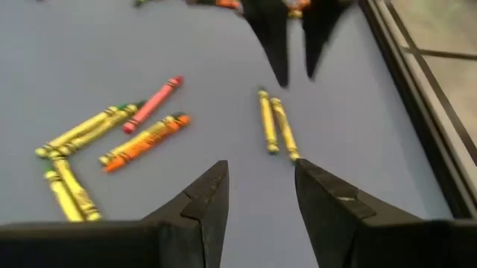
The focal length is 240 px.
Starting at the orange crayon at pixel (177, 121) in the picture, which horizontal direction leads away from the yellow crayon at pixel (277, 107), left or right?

left

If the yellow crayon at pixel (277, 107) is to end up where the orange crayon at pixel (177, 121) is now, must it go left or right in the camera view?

left

